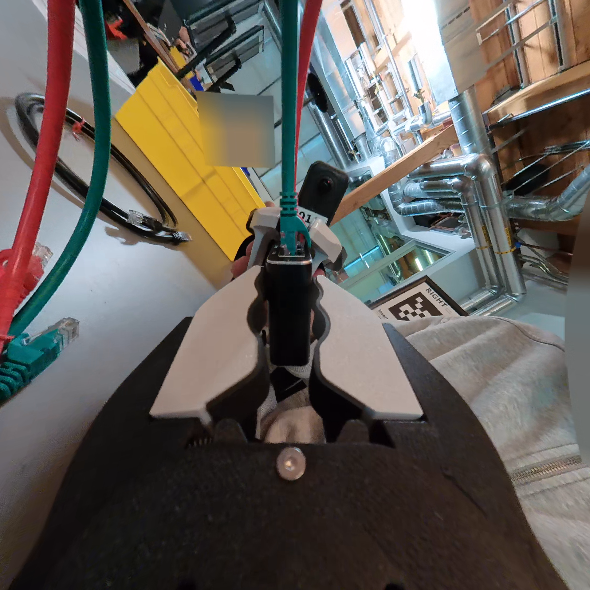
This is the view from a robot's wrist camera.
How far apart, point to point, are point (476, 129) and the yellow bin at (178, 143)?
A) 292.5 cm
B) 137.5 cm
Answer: A
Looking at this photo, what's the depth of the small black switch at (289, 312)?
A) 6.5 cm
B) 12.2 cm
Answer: B
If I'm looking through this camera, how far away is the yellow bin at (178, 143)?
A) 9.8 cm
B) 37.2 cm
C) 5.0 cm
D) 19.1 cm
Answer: B
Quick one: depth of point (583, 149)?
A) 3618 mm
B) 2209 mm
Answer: B
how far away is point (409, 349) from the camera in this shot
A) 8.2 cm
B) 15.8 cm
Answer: A
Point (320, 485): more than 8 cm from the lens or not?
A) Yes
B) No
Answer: B
